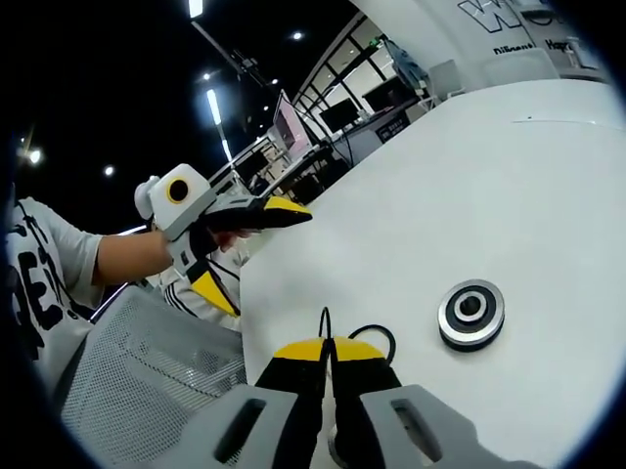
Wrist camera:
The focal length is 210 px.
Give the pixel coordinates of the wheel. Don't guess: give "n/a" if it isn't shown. (471,313)
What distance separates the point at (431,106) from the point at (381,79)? 149.3cm
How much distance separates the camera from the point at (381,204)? 30.3cm
